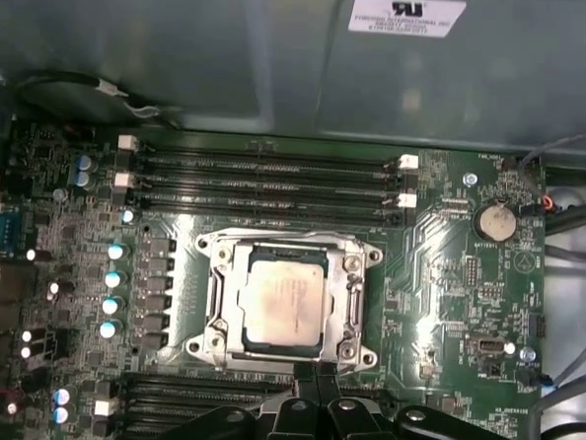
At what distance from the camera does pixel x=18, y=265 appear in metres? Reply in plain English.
Pixel x=18, y=265 is at a depth of 0.20 m.
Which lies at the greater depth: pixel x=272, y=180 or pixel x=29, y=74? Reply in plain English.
Between pixel x=272, y=180 and pixel x=29, y=74, the object deeper in the scene is pixel x=272, y=180.
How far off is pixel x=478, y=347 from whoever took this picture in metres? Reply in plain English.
The camera sees pixel x=478, y=347 at a depth of 0.20 m.
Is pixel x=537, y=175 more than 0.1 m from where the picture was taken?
yes
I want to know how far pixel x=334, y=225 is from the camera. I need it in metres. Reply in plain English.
The distance from the camera to pixel x=334, y=225 is 0.22 m.
